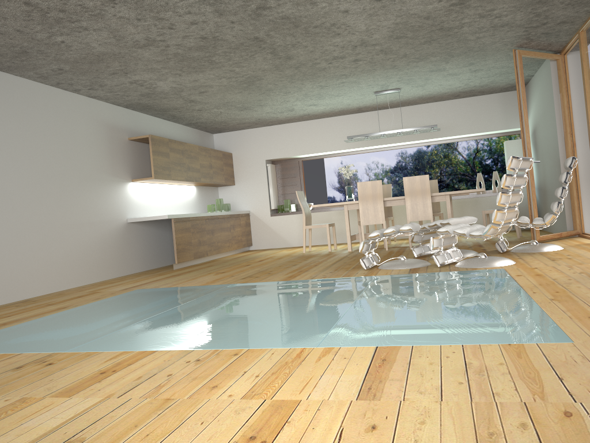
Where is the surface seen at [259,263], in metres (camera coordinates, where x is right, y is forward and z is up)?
(-0.49, 7.11, -0.80)

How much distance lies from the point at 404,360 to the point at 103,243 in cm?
562

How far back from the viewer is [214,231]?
28.6 feet

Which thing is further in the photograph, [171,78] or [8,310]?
[171,78]

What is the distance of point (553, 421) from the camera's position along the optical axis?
142 centimetres

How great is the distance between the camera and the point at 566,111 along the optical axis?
6728 mm

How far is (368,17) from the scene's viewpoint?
4876 millimetres

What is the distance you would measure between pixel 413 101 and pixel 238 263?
4.30 metres

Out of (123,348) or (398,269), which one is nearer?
(123,348)

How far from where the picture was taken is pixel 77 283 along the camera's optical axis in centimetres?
628

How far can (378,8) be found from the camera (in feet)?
15.4

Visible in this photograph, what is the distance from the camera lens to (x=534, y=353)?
203 centimetres

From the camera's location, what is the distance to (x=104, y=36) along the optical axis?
4.75 m

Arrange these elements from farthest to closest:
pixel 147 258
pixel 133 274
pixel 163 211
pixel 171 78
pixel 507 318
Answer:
pixel 163 211
pixel 147 258
pixel 133 274
pixel 171 78
pixel 507 318

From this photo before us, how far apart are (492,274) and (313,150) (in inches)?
243

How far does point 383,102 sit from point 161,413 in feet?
26.0

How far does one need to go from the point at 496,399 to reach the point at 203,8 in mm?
3831

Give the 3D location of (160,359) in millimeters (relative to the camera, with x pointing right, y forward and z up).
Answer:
(-654, 2482, -742)

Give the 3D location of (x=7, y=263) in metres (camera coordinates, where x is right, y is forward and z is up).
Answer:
(-2.98, 5.30, -0.60)

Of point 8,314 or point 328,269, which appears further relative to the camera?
point 328,269

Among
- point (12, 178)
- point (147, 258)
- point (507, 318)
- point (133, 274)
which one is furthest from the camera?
point (147, 258)

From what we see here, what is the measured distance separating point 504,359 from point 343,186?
8354 mm

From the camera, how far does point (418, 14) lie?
4.94m
